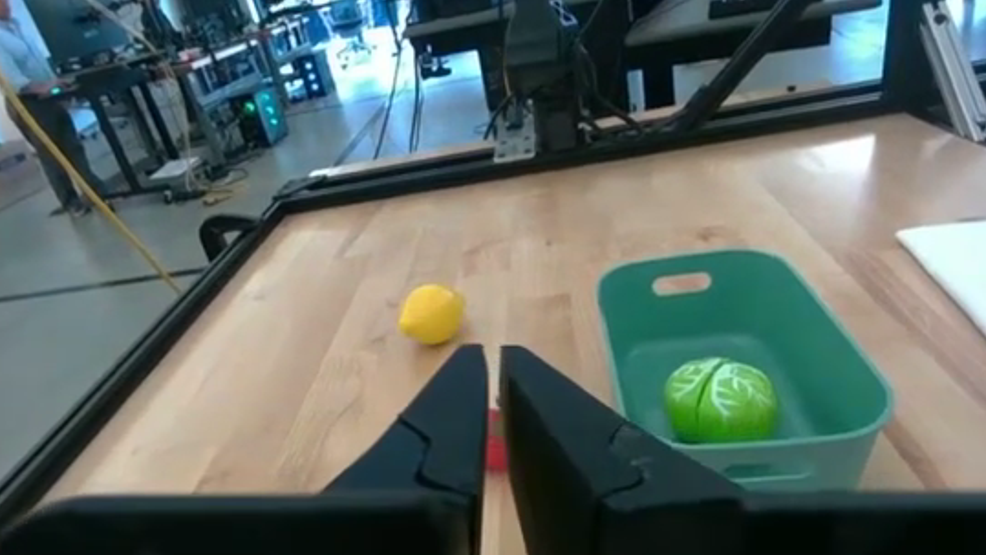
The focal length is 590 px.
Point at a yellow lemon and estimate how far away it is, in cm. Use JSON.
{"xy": [434, 304], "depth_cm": 41.2}
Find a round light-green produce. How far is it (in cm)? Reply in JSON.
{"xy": [719, 392], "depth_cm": 26.8}
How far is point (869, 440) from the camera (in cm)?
21.6
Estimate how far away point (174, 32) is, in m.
3.787
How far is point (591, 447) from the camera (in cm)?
6.8
